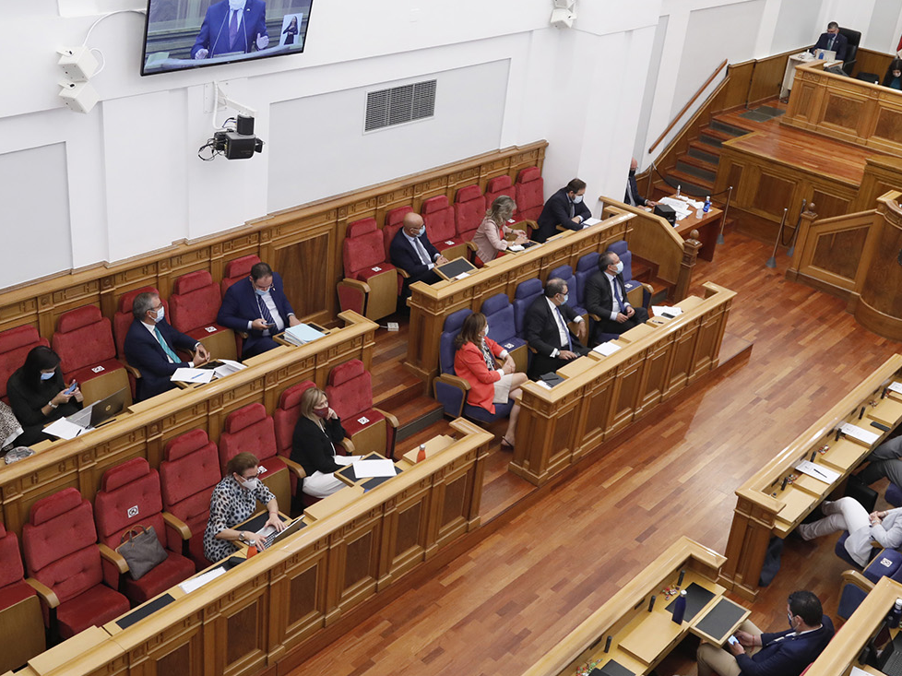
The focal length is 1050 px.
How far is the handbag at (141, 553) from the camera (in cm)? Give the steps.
Edge pixels: (128, 534), (148, 571)
Physical size ≈ 20.1 cm
Size in the image = √((148 - 128)² + (571 - 534)²) = 42 px
Depth = focal length · physical size / size in the image = 1050 · 20.1 / 42 = 502.5 cm
